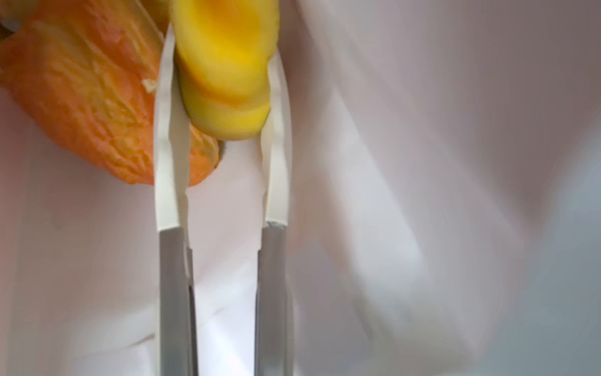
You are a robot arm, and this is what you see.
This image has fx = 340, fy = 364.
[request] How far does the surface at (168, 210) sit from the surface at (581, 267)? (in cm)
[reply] About 18.5 cm apart.
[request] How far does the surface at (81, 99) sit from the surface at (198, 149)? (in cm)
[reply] About 5.6 cm apart.
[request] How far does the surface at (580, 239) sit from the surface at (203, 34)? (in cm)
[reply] About 18.4 cm apart.
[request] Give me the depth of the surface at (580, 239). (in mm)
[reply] Approximately 183 mm.
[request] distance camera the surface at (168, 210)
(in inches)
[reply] The surface at (168, 210) sits about 3.3 in away.
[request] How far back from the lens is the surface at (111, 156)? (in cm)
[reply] 14.9 cm.
